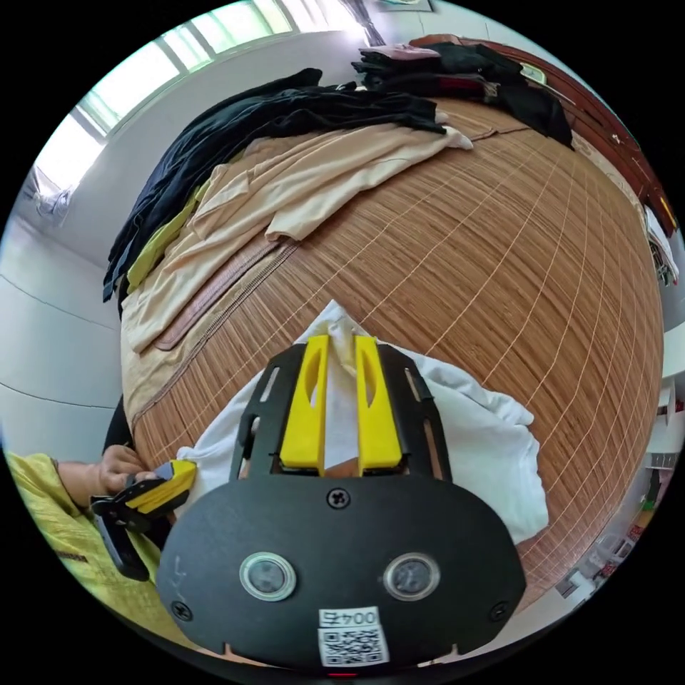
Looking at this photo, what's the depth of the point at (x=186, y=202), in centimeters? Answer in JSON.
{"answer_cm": 41.4}

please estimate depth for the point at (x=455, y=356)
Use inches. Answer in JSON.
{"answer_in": 9.9}

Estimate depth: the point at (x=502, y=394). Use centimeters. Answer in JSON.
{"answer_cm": 21.5}

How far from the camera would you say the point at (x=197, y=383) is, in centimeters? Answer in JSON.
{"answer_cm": 33.4}

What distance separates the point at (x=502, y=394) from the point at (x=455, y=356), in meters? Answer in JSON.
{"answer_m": 0.087}

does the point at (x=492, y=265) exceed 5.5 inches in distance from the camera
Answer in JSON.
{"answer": true}

